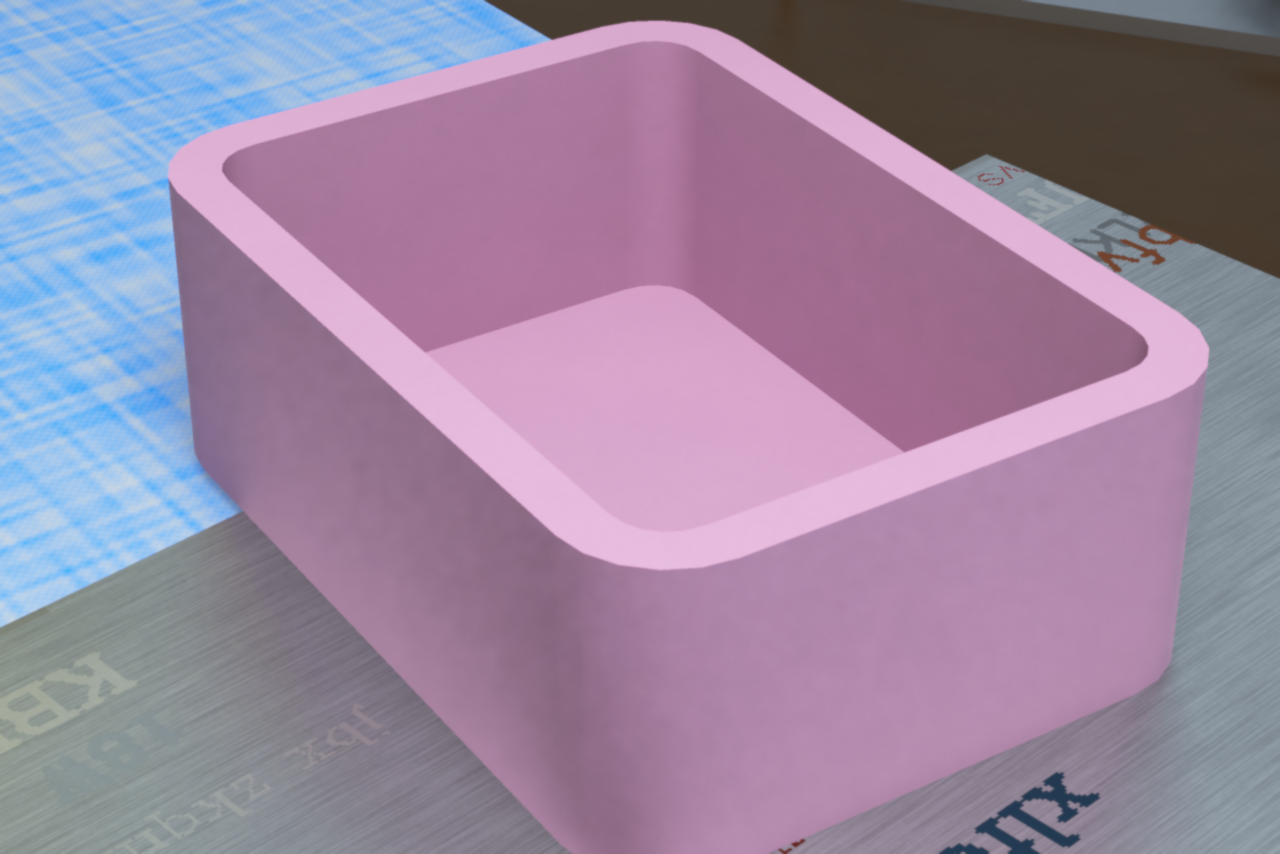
> Taking the spot at pixel (387, 367) as the reference, how far behind it is the tray located at (682, 388) in depth?
8cm
> How far off is the spot at pixel (915, 488) from whoever took this picture?
35cm
> Find the distance between the spot at pixel (953, 158) and the camera.
197cm
> Which one is farther, camera-wise: the spot at pixel (629, 367) or the spot at pixel (1048, 653)?
The spot at pixel (629, 367)
